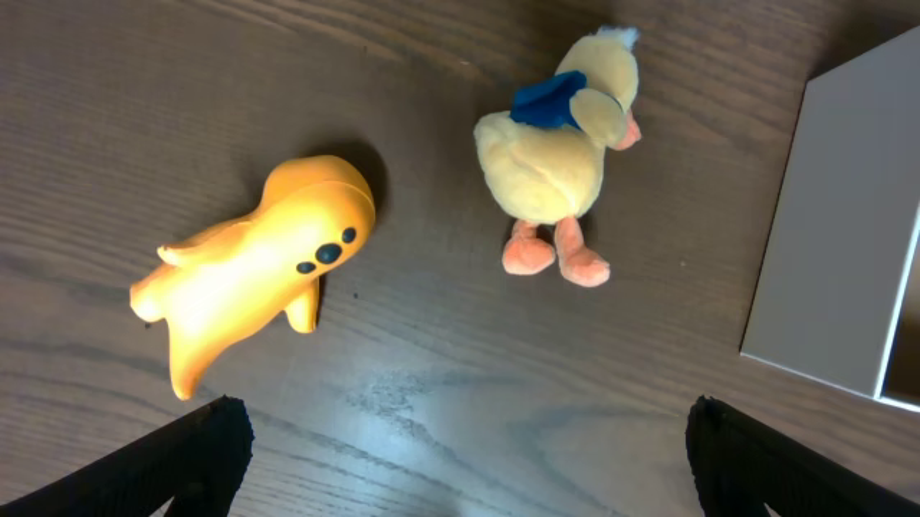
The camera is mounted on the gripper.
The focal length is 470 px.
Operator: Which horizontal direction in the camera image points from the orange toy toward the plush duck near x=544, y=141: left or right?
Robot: Right.
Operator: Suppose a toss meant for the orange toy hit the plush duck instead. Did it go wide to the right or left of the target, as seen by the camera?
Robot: Right.
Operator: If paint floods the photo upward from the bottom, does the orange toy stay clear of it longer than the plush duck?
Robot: No.
